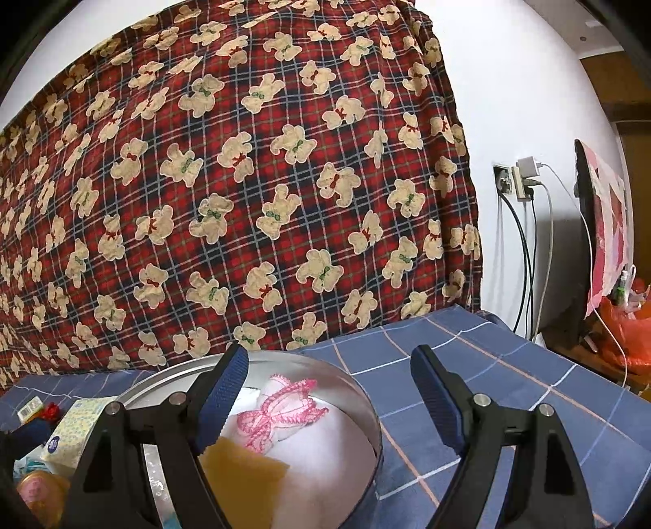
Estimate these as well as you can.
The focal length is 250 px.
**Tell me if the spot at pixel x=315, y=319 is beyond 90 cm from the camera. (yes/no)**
No

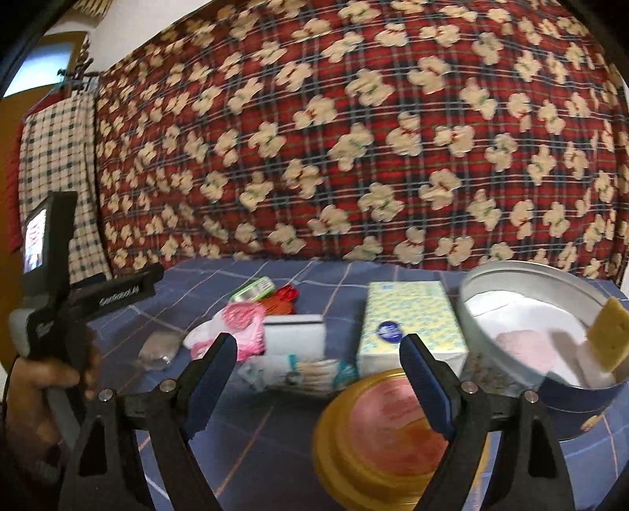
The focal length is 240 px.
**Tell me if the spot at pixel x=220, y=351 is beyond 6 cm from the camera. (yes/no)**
Yes

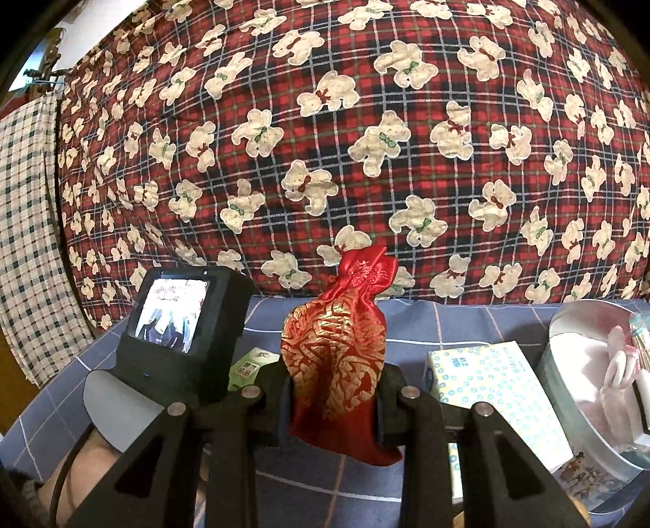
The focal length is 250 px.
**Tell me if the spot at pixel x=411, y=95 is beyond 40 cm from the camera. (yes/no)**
No

